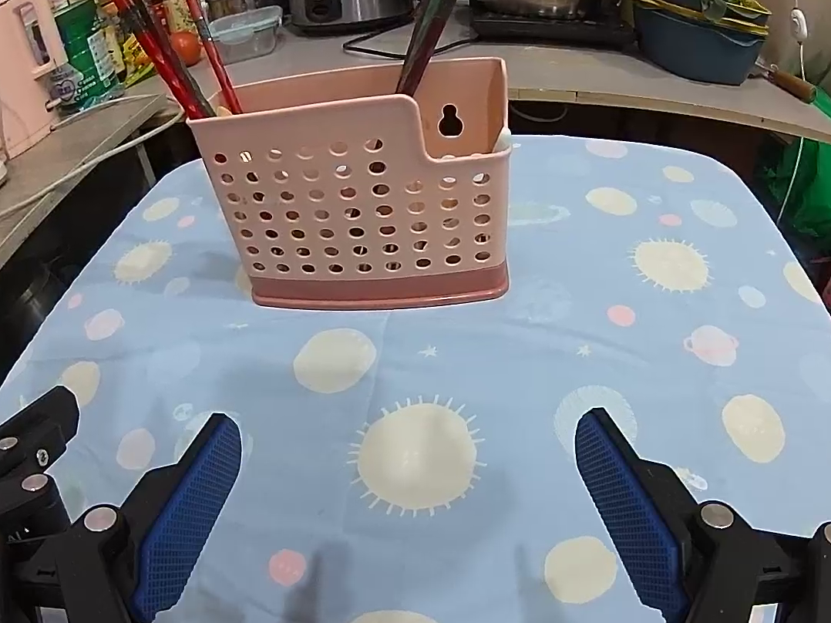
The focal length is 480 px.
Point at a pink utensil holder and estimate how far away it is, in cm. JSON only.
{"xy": [376, 207], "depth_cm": 27.3}
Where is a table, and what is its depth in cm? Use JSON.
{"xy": [792, 331], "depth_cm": 26.6}
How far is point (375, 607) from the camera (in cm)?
18.4
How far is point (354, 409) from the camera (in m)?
0.27
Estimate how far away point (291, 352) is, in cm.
30.0
